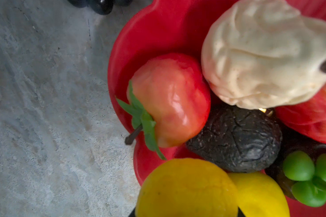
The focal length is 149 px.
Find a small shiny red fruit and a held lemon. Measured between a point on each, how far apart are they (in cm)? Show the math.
Small shiny red fruit: at (170, 98), depth ≈ 8.6 cm
Held lemon: at (185, 203), depth ≈ 6.3 cm
Offset across the image ≈ 4.5 cm
Depth offset = 8.6 - 6.3 = 2.3 cm
Total distance = √(offset across the image² + depth offset²) = √(4.5² + 2.3²) = 5.1 cm
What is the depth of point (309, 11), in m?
0.121
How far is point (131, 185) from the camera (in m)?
0.203
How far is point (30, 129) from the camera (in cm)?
17.9
